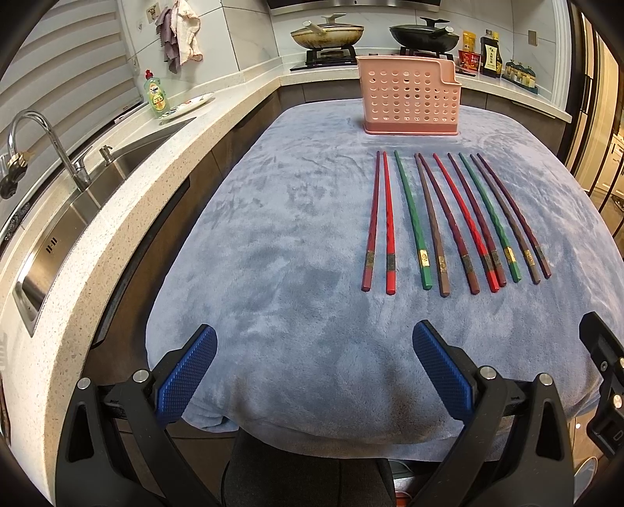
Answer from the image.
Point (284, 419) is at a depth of 5.7 inches.
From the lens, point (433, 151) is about 12.8 inches away.
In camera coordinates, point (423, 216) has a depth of 9.5 inches.
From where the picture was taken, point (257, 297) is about 8.4 inches away.
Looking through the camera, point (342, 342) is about 6.9 inches away.
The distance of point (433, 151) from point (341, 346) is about 12.9 inches.
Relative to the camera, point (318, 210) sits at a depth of 10.8 inches.
